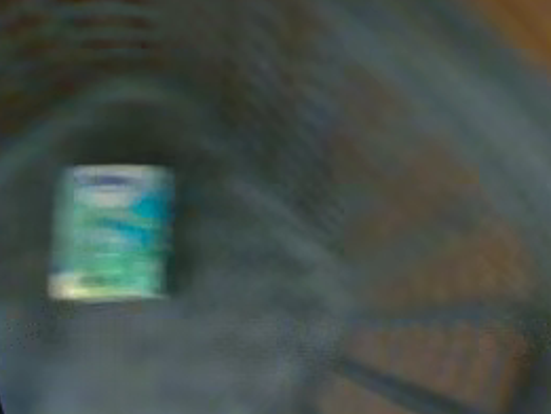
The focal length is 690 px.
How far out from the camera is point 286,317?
0.42m

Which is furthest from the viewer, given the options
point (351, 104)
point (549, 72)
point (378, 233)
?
point (549, 72)

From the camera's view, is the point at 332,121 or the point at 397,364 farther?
the point at 397,364

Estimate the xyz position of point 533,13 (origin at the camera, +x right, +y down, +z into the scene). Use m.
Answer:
(0.193, -0.145, 0.489)

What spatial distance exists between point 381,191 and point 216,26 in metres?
0.10

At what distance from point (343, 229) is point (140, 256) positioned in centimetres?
11.8

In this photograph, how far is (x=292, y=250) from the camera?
42.4 cm

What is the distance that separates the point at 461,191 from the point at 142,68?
10.47 inches

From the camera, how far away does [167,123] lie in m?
0.44

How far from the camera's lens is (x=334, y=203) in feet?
1.14

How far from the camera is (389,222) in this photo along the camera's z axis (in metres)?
0.30

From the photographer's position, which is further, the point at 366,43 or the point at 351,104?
the point at 351,104

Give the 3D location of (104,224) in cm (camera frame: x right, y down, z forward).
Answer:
(-9.6, 0.9, 40.4)

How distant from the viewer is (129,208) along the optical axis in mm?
405

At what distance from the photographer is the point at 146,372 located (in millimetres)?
411

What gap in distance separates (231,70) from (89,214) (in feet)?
0.44

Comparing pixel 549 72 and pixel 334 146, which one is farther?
pixel 549 72

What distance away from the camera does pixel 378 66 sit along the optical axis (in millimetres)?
206

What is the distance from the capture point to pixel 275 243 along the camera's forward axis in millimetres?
425

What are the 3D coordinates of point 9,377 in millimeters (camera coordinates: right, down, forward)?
(-149, 95, 412)

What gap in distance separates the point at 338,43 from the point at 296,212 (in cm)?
20.6

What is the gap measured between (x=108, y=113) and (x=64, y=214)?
0.07 meters

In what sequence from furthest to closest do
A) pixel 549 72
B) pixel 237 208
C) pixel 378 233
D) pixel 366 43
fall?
pixel 549 72 > pixel 237 208 > pixel 378 233 > pixel 366 43
